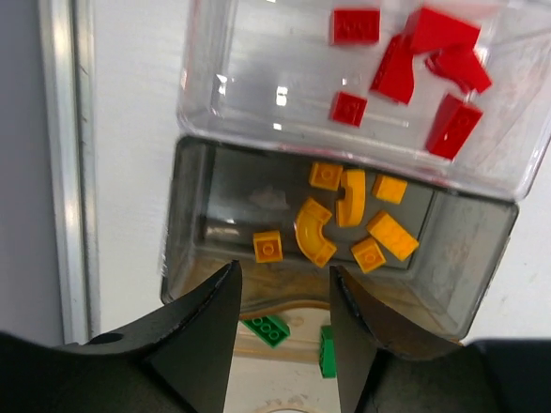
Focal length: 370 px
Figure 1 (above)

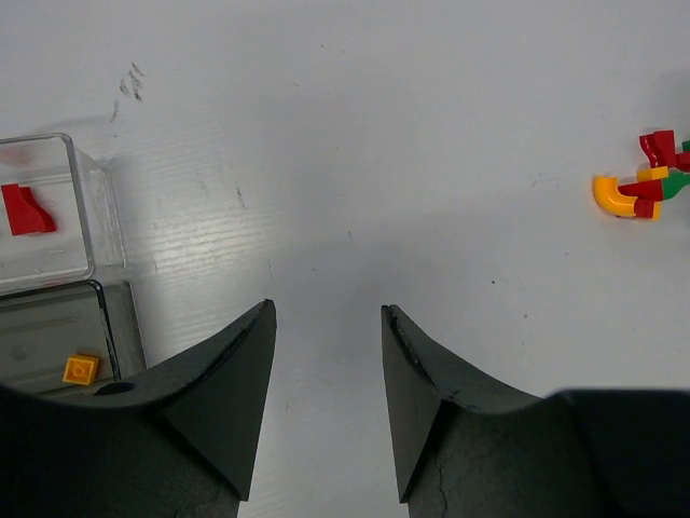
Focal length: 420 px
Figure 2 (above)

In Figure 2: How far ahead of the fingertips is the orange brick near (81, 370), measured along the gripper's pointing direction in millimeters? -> The gripper's remaining advance to be level with the orange brick near (81, 370) is 37 mm.
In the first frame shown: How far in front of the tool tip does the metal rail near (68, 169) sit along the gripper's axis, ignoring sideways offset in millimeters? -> The forward offset of the metal rail near (68, 169) from the gripper's fingertips along the approach axis is 81 mm.
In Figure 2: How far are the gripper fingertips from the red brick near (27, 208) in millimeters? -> The straight-line distance between the gripper tips and the red brick near (27, 208) is 232 mm.
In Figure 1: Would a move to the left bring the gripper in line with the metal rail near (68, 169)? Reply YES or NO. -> YES
